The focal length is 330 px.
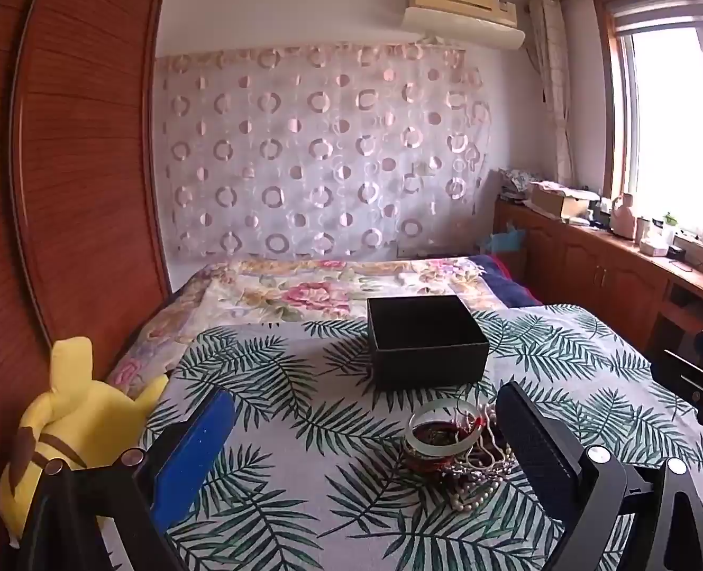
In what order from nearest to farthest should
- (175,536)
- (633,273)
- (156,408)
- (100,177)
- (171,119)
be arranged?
(175,536)
(156,408)
(100,177)
(633,273)
(171,119)

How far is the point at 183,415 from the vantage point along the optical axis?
0.308 meters

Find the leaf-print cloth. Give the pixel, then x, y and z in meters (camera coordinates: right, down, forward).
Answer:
(313, 507), at (-0.032, 0.178, 0.216)

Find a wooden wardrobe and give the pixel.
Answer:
(75, 148)

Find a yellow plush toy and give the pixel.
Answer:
[75,428]

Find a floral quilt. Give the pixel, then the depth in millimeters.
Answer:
(313, 291), 1310 millimeters

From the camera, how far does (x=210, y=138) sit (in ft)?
6.154

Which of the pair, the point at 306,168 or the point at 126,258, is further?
the point at 306,168

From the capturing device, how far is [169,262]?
7.023 ft

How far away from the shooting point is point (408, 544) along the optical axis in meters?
0.182

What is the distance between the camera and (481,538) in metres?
0.177

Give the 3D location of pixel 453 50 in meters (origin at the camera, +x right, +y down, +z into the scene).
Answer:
(0.689, -1.666, 1.771)

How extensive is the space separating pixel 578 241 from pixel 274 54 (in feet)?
7.092

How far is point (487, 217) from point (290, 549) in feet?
8.000

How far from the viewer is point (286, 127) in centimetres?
191.6

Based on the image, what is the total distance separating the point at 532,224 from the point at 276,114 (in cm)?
178.3

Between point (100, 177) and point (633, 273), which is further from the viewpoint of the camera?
point (633, 273)

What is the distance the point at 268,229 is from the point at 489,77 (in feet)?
6.390

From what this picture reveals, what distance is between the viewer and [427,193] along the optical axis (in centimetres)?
215.6

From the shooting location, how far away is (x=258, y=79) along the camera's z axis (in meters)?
1.764

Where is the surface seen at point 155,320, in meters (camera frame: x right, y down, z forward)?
(-0.671, 0.114, 0.966)
